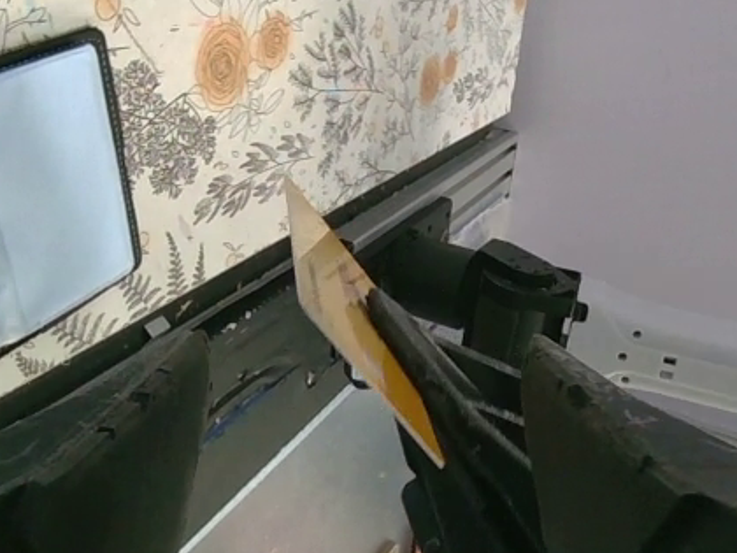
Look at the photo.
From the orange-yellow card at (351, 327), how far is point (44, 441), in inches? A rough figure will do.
4 inches
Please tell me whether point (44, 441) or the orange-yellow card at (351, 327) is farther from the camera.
the orange-yellow card at (351, 327)
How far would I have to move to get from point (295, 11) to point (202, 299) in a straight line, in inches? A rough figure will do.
6 inches
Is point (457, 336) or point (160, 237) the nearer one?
point (160, 237)
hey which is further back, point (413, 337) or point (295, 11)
point (295, 11)
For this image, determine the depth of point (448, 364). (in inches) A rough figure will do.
8 inches
